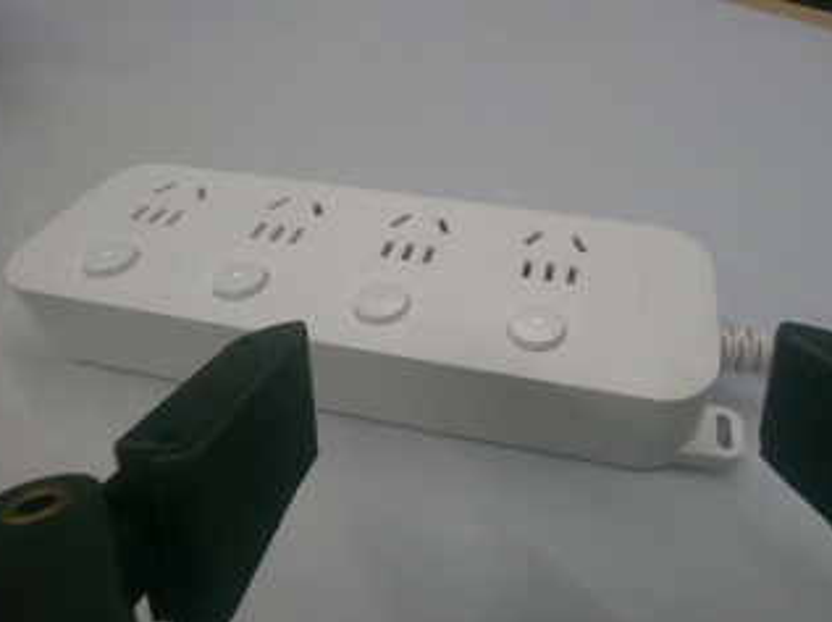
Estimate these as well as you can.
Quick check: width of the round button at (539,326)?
0.6 inches
